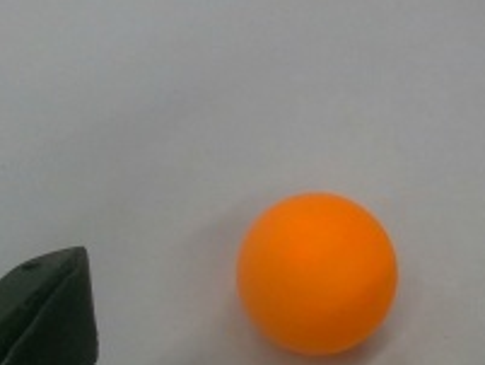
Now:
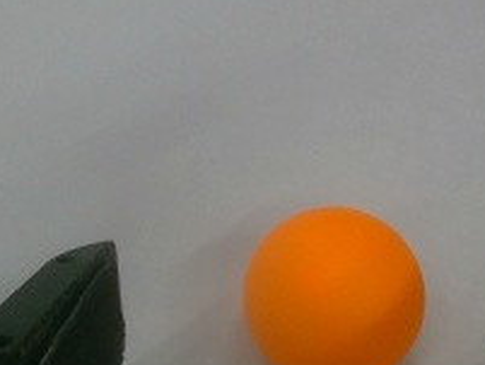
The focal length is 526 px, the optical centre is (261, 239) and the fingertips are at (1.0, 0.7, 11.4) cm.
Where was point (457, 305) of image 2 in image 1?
[429, 284]
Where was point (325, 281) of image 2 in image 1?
[310, 260]
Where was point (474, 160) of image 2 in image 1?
[456, 154]
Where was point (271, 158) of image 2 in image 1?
[260, 149]
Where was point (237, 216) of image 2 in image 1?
[228, 203]
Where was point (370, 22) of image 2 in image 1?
[356, 20]
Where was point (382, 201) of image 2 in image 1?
[365, 191]
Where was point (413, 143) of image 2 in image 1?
[397, 137]
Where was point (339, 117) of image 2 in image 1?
[325, 111]
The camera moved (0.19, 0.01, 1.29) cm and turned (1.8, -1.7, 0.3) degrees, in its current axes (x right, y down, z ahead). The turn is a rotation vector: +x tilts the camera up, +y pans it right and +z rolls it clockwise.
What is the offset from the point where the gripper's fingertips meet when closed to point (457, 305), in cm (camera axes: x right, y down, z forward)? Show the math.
In image 1: (429, 284)
Lens distortion: small
Corrected for the turn = (429, 284) rotated by (-1.8, 1.7, -0.3) degrees = (447, 300)
Disparity in x = 447 − 457 = -10 px
Pixels from centre = 447 − 261 = 186 px
Depth = (focal length × move right − pixels from centre × move ahead) ÷ disparity = (526 × 0.19 − 186 × 1.29) ÷ (-10) = (99.94 − 239.94) ÷ (-10) = -140 ÷ (-10) = 14.0 cm
Right of the camera = (x − centre x) × depth ÷ focal length = (457 − 261) × 14.0 ÷ 526 = 5.2 cm
Down from the camera = (y − centre y) × depth ÷ focal length = (305 − 239) × 14.0 ÷ 526 = 1.8 cm
Offset = (right, down, depth) − fingertips = (5.2, 1.8, 14.0) − (1.0, 0.7, 11.4) = (4.2, 1.1, 2.6) cm
Would closing now pinch that exact spot? no
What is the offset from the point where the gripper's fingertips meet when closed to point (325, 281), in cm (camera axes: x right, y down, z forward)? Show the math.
In image 1: (310, 260)
Lens distortion: small
Corrected for the turn = (310, 260) rotated by (-1.8, 1.7, -0.3) degrees = (326, 276)
Disparity in y = 276 − 281 = -5 px, too small to triangulate
Depth ≈ 10.2 cm
Right of the camera = (x − centre x) × depth ÷ focal length = (325 − 261) × 10.2 ÷ 526 = 1.2 cm
Down from the camera = (y − centre y) × depth ÷ focal length = (281 − 239) × 10.2 ÷ 526 = 0.8 cm
Offset = (right, down, depth) − fingertips = (1.2, 0.8, 10.2) − (1.0, 0.7, 11.4) = (0.2, 0.1, -1.2) cm
Would closing now pinch that exact spot? yes
